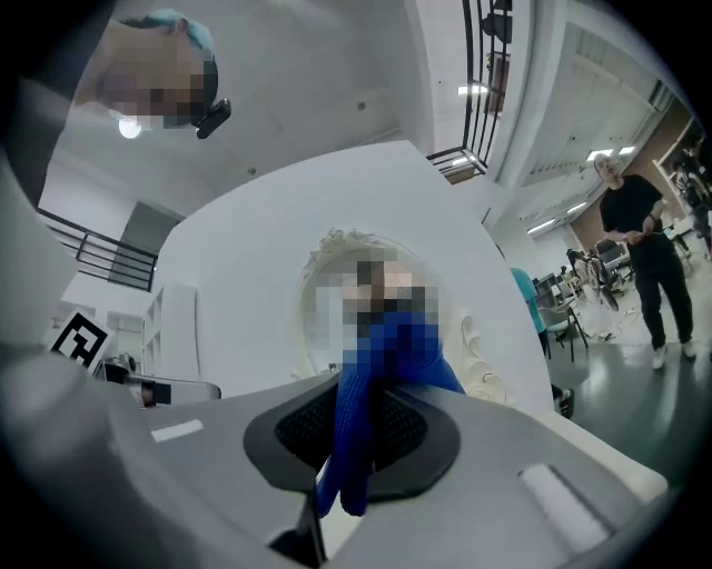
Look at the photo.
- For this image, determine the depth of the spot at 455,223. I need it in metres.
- 0.506 m from the camera.
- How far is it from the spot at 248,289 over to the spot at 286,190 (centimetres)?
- Just about 59.7 cm.
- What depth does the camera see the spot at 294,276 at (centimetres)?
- I'd say 65.5 cm.
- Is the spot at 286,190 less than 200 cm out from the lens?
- yes
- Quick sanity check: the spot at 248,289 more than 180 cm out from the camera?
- no
